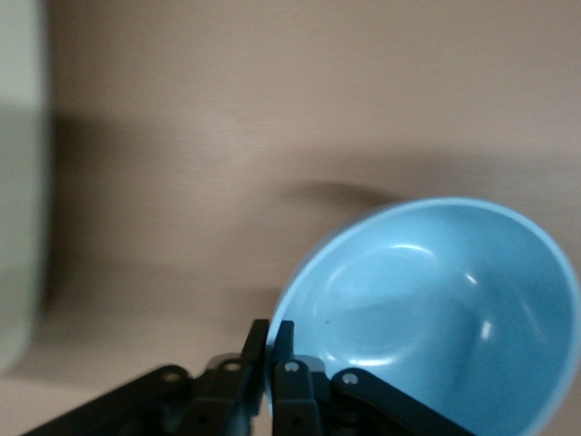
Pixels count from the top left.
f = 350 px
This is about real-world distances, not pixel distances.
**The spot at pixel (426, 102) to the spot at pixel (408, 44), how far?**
0.028 metres

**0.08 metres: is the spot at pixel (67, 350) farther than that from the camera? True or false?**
true

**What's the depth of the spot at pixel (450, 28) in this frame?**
0.160 metres

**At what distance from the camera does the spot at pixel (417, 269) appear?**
0.176 metres

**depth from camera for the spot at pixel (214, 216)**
0.185 metres

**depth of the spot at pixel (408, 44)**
0.163 metres

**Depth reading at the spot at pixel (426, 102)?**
0.166 metres

